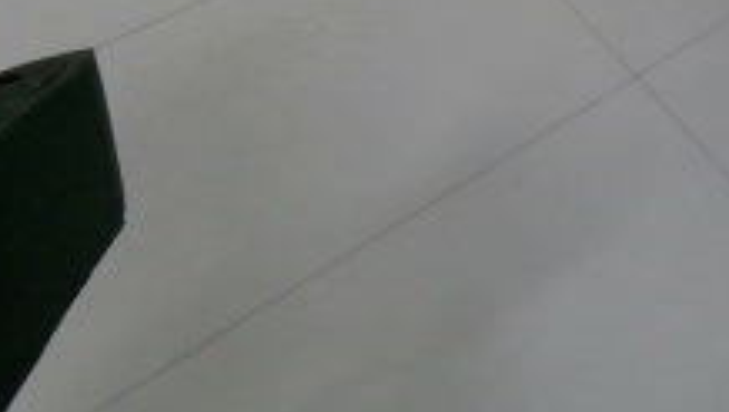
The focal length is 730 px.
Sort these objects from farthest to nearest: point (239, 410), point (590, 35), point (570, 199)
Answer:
point (590, 35), point (570, 199), point (239, 410)

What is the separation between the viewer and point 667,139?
0.676 feet

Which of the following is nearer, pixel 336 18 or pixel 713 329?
pixel 713 329

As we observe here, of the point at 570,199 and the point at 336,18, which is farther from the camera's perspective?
the point at 336,18

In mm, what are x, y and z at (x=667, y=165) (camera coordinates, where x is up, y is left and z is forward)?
(11, -87, 202)

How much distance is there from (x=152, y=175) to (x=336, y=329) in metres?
0.065

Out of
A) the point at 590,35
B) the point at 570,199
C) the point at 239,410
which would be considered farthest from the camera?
the point at 590,35

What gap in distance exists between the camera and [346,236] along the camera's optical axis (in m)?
0.194

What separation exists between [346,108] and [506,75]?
0.049 metres

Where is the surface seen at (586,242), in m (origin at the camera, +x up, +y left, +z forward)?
(-0.010, -0.060, 0.193)

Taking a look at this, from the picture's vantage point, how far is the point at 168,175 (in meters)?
0.200

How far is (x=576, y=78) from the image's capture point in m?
0.214

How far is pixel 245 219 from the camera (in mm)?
195

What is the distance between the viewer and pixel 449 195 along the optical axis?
0.650 feet

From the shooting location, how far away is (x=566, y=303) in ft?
0.613

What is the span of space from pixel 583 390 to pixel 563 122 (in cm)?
7.6

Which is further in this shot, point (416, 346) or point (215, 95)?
point (215, 95)

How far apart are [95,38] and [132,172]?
4.6 cm

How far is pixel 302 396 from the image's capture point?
178 mm

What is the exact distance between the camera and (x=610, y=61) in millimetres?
216

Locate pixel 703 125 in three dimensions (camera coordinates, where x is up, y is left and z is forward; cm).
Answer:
(2.4, -10.2, 20.8)

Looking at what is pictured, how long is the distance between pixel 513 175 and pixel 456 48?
45 mm

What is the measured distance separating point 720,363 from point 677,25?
10.7cm
